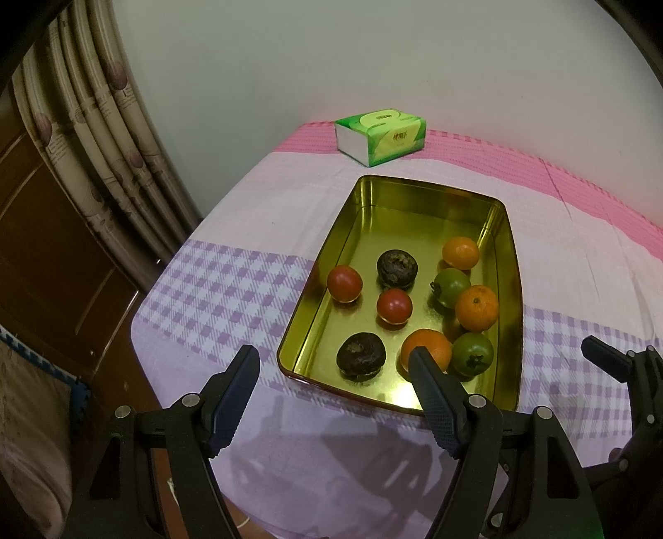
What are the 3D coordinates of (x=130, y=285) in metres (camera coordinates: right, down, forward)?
(-0.969, 0.020, 0.943)

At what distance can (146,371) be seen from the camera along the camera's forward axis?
0.223 m

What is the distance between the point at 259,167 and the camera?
1.406 ft

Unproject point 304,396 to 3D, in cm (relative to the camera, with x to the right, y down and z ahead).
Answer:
(-2.4, 9.6, 19.8)

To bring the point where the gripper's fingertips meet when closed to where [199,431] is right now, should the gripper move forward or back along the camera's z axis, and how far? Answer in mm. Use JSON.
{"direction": "back", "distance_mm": 68}

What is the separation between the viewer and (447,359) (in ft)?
0.574

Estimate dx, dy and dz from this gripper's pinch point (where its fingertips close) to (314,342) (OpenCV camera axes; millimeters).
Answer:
(-16, 20, 94)

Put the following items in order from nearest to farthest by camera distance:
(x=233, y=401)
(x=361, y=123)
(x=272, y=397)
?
1. (x=233, y=401)
2. (x=272, y=397)
3. (x=361, y=123)

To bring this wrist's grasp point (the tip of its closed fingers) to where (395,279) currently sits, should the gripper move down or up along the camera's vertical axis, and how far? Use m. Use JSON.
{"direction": "up", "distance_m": 0.037}

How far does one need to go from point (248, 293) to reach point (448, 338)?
0.206 metres

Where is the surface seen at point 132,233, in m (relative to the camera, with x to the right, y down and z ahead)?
(-0.808, -0.194, 0.785)

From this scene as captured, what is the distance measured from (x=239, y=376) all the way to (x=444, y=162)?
0.429 metres

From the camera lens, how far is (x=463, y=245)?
0.230m

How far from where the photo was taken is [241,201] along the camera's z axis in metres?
0.367

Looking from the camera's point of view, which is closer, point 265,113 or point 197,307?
point 197,307

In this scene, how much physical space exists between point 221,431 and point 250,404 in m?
0.148

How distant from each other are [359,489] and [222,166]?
36.67 inches

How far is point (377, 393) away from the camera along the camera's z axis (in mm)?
191

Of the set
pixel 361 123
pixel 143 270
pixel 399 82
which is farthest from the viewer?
pixel 143 270

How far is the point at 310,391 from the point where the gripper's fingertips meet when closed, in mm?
92

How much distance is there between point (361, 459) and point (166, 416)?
158 mm

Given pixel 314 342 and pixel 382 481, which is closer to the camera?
pixel 382 481

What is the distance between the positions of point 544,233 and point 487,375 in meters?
0.235

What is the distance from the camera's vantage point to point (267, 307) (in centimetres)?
25.2

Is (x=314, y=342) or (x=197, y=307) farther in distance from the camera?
(x=197, y=307)

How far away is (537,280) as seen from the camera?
0.740ft

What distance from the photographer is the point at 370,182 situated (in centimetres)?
28.5
